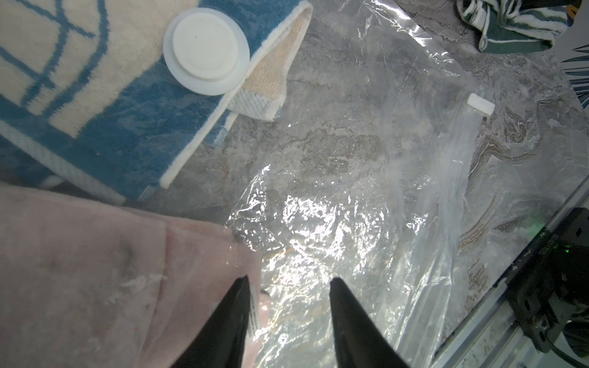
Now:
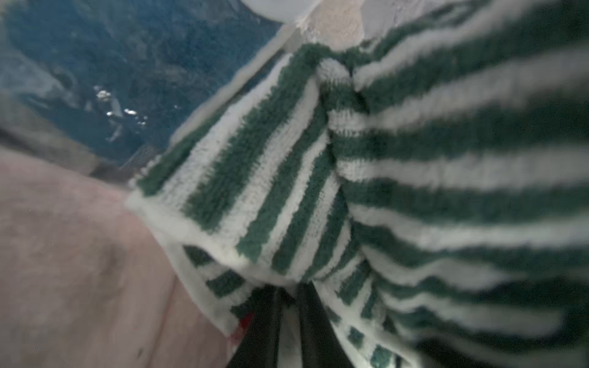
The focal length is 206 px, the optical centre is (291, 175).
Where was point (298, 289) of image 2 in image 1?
moved
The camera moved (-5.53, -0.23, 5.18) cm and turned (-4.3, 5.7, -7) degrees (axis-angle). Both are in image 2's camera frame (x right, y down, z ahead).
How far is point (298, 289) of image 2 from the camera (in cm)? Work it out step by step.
Same point in image 1: it moved, so can't triangulate
Depth by eye ≈ 8.5 cm
